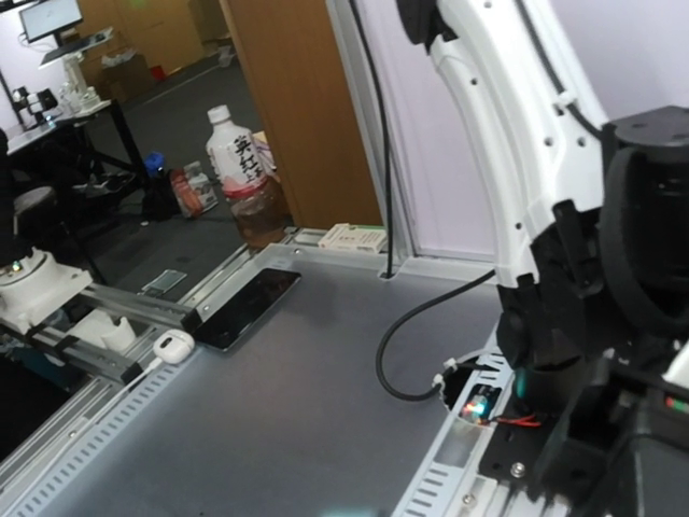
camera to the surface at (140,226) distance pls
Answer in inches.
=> Roughly 129 inches
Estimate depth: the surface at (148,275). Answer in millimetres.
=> Roughly 2679 millimetres
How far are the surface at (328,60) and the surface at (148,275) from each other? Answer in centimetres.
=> Roughly 175 centimetres
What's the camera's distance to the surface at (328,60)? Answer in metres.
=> Roughly 1.32 metres
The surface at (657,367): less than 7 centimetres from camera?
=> No
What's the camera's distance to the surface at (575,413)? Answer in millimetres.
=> Roughly 158 millimetres
